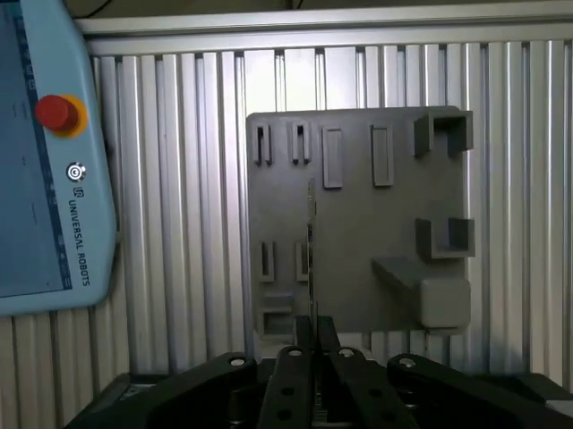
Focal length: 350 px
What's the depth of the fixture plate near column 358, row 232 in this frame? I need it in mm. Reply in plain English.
Seen from the camera, the fixture plate near column 358, row 232 lies at a depth of 339 millimeters.
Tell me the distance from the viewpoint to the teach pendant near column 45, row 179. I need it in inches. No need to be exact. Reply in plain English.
From where the picture was taken, the teach pendant near column 45, row 179 is about 13 inches away.
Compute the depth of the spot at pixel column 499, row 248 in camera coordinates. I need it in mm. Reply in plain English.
The spot at pixel column 499, row 248 lies at roughly 347 millimeters from the camera.
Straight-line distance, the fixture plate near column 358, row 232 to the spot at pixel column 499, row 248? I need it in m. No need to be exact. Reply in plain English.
distance from the fixture plate near column 358, row 232 to the spot at pixel column 499, row 248 is roughly 0.14 meters
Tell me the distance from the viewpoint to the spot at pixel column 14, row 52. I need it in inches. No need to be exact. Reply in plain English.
In camera coordinates, the spot at pixel column 14, row 52 has a depth of 12 inches.
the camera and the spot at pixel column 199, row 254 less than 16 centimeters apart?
No
